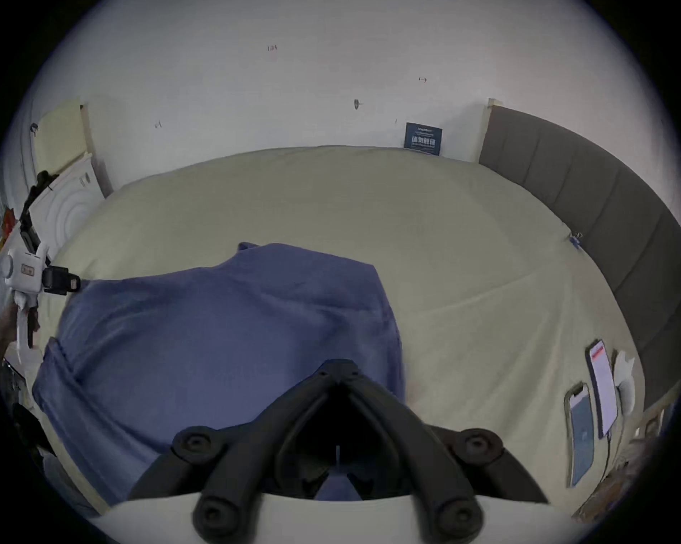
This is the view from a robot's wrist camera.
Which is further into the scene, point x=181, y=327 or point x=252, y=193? Point x=252, y=193 is deeper.
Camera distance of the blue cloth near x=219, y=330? It's about 159 mm away.
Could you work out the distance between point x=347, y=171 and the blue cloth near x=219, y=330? Around 440 mm.
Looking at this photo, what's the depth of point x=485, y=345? It's 166 mm away.
